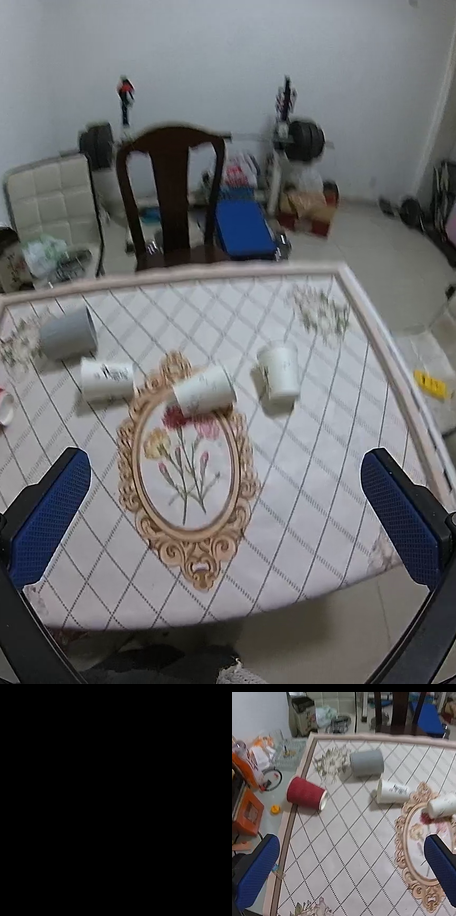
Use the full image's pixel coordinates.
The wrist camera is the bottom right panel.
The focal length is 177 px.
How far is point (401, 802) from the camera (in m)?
0.521
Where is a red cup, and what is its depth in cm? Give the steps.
Location: (305, 794)
Opposite edges: (301, 807), (312, 782)
Size in the image = sqrt((312 - 301)^2 + (807 - 782)^2) = 27 px
Real size: about 7.9 cm
Distance from the camera = focal length * real size / size in the image = 177 * 7.9 / 27 = 51.8 cm
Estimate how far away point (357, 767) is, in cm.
55.7
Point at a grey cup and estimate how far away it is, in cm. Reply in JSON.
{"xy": [367, 763], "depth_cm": 55.4}
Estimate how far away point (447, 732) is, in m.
1.756
